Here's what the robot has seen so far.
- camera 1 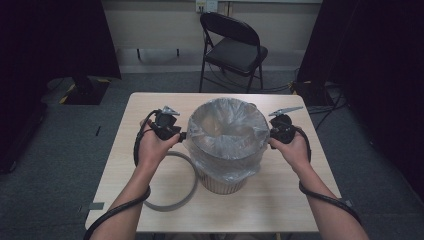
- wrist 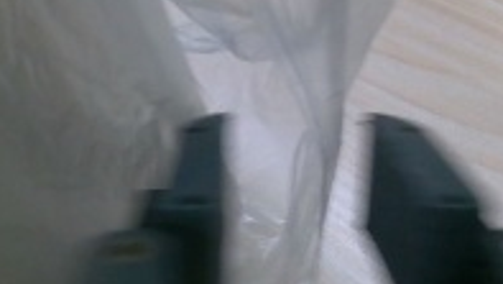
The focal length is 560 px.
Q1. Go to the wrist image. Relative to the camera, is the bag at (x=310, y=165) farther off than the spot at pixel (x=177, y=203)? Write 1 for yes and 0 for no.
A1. 1

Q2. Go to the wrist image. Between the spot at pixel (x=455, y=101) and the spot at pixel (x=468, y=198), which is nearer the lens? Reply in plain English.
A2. Going with the spot at pixel (x=468, y=198).

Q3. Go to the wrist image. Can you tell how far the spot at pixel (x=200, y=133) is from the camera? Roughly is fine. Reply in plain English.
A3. Maybe 11cm.

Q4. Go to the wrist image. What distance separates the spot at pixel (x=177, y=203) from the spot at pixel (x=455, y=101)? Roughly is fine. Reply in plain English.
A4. Just about 19cm.

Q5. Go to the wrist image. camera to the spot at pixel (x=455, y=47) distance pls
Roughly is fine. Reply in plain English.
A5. Maybe 25cm.

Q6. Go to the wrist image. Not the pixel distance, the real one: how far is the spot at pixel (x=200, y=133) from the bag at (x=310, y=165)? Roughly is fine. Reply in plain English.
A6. Roughly 13cm in a straight line.

